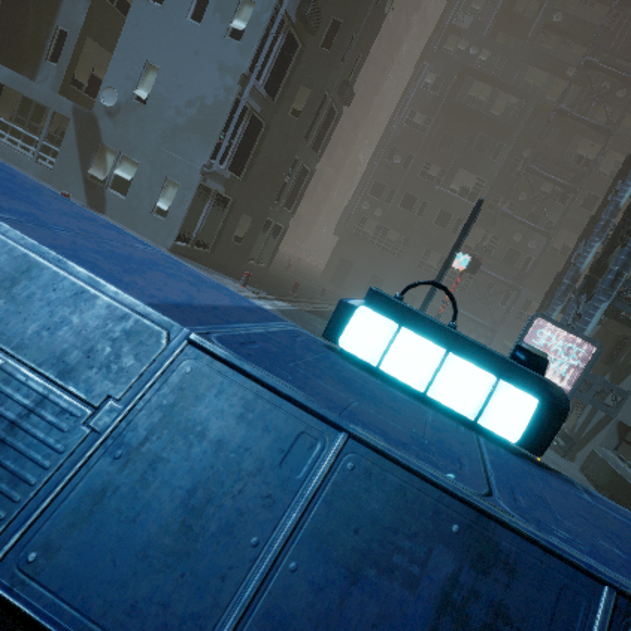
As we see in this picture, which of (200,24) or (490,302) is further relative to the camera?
(490,302)

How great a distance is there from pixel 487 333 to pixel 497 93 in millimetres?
17761

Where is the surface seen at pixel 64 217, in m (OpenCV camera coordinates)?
(-1.31, -0.50, 2.66)

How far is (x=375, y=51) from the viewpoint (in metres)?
63.8

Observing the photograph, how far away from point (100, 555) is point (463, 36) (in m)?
44.2

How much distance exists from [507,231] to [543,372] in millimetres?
37815

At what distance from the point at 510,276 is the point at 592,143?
11.3 meters

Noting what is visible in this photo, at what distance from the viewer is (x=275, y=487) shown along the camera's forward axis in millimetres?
1467

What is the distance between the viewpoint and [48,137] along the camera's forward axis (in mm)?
19139

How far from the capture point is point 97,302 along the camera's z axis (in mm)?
1793

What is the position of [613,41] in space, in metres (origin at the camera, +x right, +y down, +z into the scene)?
(21.41, -19.41, 34.74)

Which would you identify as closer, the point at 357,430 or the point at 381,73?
the point at 357,430

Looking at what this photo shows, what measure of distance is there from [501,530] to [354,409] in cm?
65

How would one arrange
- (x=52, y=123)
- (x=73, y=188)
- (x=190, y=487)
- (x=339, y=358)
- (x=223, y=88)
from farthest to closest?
1. (x=52, y=123)
2. (x=73, y=188)
3. (x=223, y=88)
4. (x=339, y=358)
5. (x=190, y=487)

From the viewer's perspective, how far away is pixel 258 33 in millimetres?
15804

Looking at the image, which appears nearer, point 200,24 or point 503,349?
point 200,24

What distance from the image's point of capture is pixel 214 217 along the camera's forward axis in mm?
18724

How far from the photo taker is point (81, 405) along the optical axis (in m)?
1.58

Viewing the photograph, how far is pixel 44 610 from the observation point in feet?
4.16

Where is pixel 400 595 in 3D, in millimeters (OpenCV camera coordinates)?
(250, 824, 1313)

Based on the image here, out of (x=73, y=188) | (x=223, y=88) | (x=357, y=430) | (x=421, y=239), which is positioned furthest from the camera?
(x=421, y=239)

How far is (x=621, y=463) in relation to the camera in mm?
12622

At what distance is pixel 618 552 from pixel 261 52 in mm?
17114
